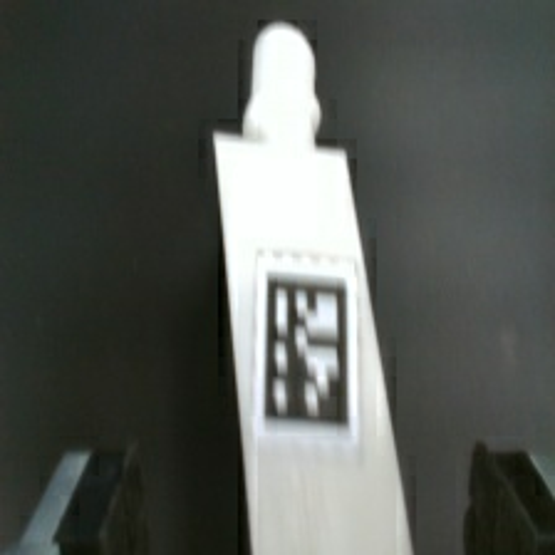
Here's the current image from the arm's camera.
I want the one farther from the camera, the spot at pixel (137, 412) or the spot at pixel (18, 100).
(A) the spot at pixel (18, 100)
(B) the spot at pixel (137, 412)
(A)
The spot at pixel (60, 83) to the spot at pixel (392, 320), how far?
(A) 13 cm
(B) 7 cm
(A)
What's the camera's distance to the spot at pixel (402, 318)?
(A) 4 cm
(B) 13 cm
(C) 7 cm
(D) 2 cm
(B)
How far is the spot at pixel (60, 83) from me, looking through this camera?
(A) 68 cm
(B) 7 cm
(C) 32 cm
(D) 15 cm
(D)
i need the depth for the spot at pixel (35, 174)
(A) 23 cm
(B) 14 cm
(B)
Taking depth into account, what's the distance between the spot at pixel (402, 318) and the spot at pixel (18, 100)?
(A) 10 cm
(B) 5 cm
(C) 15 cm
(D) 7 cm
(C)
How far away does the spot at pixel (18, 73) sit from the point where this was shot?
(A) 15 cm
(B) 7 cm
(A)
